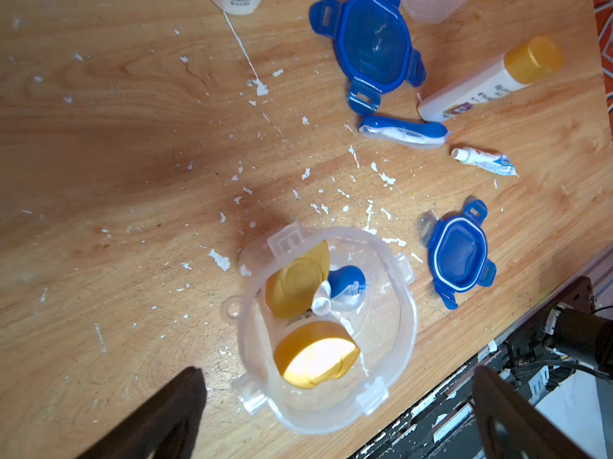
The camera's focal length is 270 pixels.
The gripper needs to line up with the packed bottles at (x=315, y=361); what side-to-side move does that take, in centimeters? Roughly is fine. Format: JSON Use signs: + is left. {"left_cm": 1}
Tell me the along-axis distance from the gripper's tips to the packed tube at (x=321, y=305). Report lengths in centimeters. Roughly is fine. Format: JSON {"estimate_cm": 4}
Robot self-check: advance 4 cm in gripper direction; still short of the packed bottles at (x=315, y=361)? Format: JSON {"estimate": false}
